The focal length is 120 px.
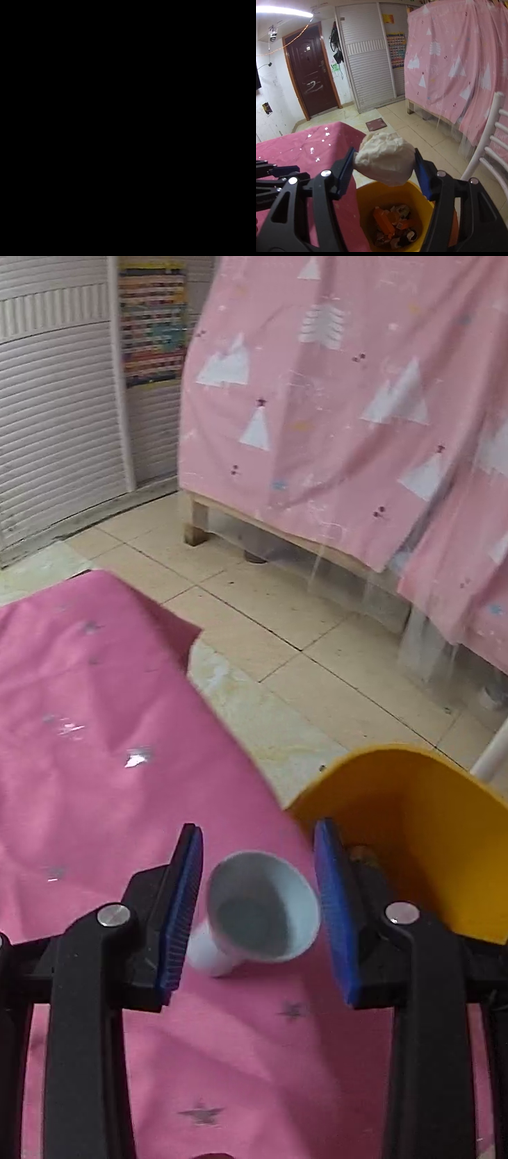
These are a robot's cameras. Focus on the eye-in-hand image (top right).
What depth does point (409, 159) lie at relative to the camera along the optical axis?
0.10m

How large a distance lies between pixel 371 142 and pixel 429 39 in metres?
1.38

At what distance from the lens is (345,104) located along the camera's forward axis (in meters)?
2.58

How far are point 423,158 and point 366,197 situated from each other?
0.91 metres

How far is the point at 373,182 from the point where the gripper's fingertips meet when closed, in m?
0.20

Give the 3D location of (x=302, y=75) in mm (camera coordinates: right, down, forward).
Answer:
(-1701, -1043, 1946)

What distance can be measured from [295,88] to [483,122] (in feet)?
9.93

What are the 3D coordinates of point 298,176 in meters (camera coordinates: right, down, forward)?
(-0.119, 0.073, 0.128)

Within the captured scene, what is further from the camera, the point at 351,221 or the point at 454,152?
the point at 454,152

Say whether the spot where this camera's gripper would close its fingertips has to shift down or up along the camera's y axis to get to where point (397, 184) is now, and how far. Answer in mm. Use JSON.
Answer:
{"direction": "down", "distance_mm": 22}

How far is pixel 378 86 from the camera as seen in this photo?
203.4 centimetres

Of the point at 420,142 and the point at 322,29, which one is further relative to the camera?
the point at 322,29

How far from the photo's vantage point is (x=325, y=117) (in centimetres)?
233.4

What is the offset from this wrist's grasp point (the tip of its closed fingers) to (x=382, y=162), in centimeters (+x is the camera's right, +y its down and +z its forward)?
(-0.3, -0.3, -3.5)

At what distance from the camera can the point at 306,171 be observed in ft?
0.68

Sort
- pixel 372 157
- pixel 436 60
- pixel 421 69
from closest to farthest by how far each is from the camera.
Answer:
1. pixel 372 157
2. pixel 436 60
3. pixel 421 69

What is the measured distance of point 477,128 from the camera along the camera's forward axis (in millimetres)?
728

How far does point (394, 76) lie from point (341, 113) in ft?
4.15

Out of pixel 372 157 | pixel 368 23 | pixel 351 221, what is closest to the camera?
pixel 372 157

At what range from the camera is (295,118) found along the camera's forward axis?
2.25 metres

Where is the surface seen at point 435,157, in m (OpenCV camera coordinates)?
(0.515, 0.309, 1.053)

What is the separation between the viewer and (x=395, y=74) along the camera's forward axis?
2.06 meters

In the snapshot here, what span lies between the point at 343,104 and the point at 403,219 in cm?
257.0

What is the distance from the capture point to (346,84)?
7.754 feet

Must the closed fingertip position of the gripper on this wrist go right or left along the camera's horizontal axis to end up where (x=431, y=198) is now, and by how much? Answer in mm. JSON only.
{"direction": "right", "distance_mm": 30}

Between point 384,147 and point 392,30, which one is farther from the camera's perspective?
point 392,30

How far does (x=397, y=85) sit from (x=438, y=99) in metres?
1.19
